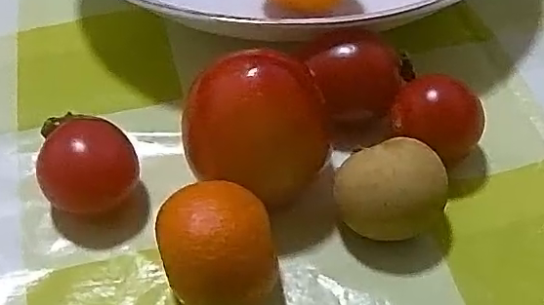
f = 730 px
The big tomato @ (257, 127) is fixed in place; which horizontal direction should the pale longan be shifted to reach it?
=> left
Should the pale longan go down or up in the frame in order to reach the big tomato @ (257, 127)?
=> up
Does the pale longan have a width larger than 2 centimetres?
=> yes
